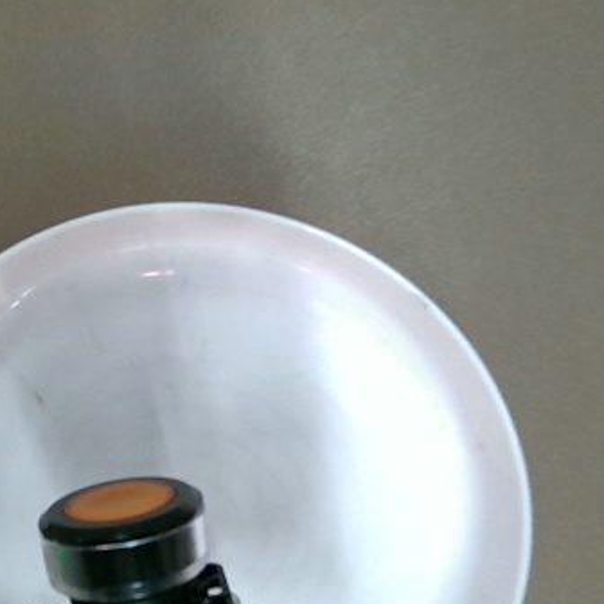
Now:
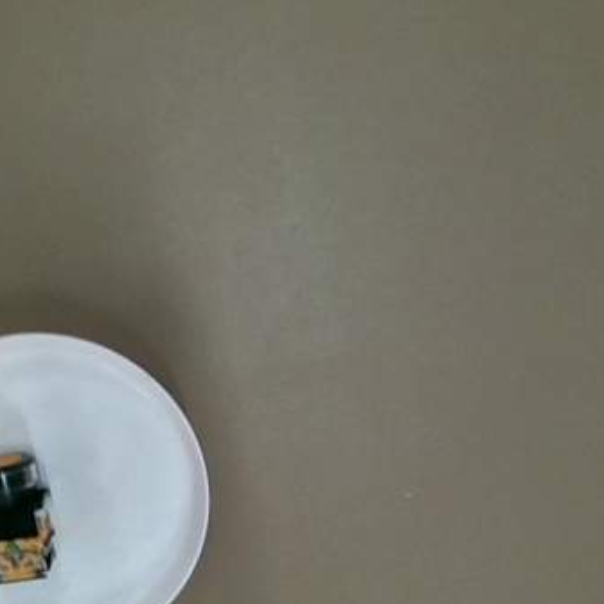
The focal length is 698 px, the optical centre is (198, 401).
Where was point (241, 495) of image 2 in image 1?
[569, 537]
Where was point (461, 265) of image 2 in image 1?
out of view
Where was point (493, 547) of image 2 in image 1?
out of view
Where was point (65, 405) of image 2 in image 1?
[229, 357]
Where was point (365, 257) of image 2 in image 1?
out of view
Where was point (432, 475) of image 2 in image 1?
out of view
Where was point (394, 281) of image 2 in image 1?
out of view
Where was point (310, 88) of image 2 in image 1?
out of view
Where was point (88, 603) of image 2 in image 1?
out of view
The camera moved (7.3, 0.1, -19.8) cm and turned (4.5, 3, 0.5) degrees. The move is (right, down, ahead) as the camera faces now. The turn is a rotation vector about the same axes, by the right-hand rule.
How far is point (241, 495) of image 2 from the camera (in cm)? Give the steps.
In image 1: (569, 537)
Lens distortion: small
Corrected for the turn = (569, 537) rotated by (-4.5, -3, -0.5) degrees = (531, 587)
Disparity in x = 531 - 241 = 290 px
Pixels from centre = 531 - 198 = 333 px
Depth = (focal length * move right - pixels from centre * move ahead) / disparity = (698 * 7.3 - 333 * (-19.8)) / 290 = (5095.4 - (-6593.4)) / 290 = 11688.8 / 290 = 40.3 cm
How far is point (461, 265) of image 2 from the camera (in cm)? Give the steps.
In image 1: out of view, so can't triangulate
Depth by eye: about 38.0 cm
